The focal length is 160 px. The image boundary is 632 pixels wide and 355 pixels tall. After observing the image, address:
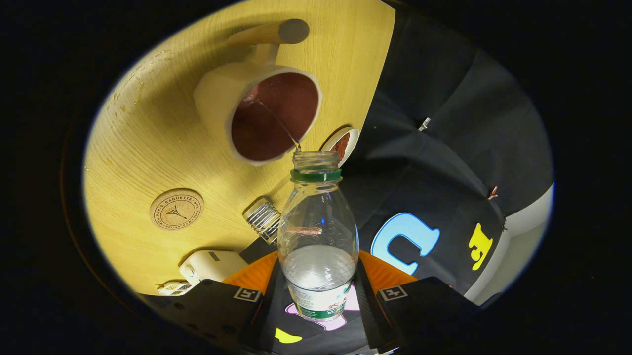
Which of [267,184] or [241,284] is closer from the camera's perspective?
[241,284]

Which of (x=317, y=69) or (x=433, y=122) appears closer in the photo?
(x=317, y=69)

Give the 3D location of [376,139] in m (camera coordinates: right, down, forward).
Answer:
(0.294, -0.265, 0.778)

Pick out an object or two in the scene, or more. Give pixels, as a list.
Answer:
- cream cup (256, 111)
- clear bottle (318, 231)
- small dish (341, 144)

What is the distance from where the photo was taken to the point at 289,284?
103 mm

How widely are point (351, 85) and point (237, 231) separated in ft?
1.790

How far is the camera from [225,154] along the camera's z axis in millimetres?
219

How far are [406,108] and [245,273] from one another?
99.3 cm

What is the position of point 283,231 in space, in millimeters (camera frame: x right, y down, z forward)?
(-25, 37, 103)

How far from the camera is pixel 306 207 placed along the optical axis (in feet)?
0.324

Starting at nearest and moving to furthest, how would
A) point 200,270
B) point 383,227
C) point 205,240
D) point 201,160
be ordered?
point 201,160 → point 200,270 → point 205,240 → point 383,227

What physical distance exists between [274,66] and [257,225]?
320 mm

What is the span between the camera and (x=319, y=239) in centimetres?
9.6

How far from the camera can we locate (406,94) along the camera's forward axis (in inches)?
25.73

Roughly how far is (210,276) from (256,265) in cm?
23.3

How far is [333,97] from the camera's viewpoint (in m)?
0.308

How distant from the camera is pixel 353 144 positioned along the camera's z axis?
557mm

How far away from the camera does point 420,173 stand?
2.265 feet
